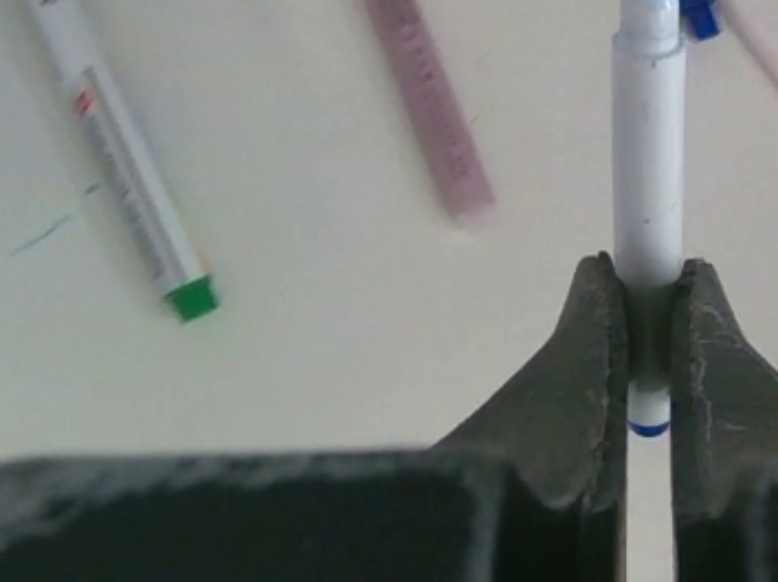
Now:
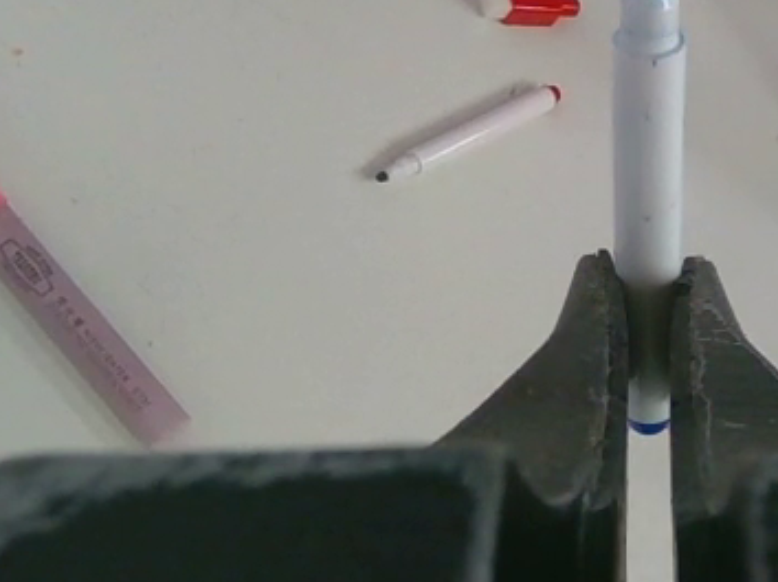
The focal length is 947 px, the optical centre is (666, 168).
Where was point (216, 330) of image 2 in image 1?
[535, 128]
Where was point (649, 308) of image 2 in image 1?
on the gripper
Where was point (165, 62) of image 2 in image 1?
out of view
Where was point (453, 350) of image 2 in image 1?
[732, 225]
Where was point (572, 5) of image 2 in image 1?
out of view
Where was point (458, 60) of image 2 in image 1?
out of view
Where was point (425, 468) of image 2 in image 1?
on the gripper
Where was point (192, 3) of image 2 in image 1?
out of view
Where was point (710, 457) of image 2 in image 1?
on the gripper
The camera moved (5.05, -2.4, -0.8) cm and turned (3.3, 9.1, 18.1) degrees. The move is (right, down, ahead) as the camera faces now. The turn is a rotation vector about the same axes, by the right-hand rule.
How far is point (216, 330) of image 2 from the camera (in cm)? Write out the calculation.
Match in image 1: (535, 128)
Lens distortion: small
Corrected for the turn = (535, 128) rotated by (-3.3, -9.1, -18.1) degrees = (382, 250)
Disparity in x = 382 − 216 = 166 px
Pixels from centre = 382 − 666 = -284 px
Depth = (focal length × move right − pixels from centre × move ahead) / disparity = (947 × 5.05 − (-284) × (-0.8)) / 166 = (4782.35 − 227.2) / 166 = 4555.15 / 166 = 27.4 cm
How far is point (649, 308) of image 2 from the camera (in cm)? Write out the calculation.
Match in image 1: it moves with the camera, so can't triangulate
Estimated depth ≈ 12.2 cm
